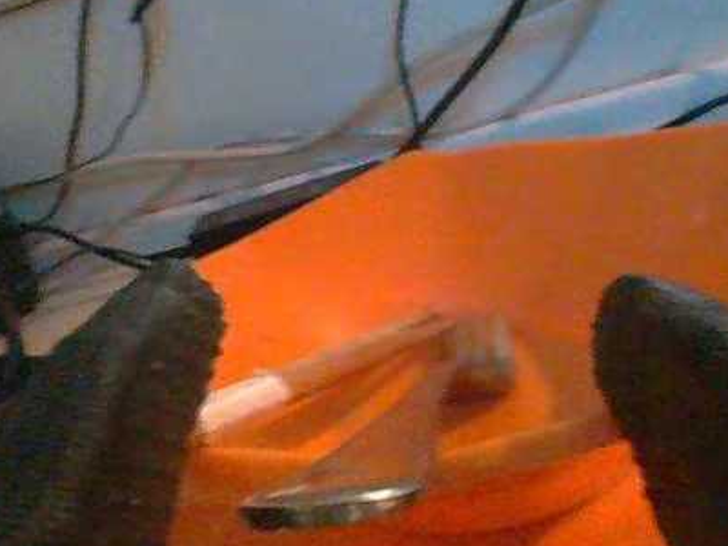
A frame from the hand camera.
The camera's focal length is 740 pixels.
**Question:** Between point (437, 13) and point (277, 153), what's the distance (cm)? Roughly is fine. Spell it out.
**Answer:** Fourteen centimetres.

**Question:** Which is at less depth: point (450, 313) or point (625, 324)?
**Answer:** Point (625, 324).

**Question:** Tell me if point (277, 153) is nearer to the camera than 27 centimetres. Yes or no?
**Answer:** No.

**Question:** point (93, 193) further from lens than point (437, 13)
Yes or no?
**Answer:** Yes.

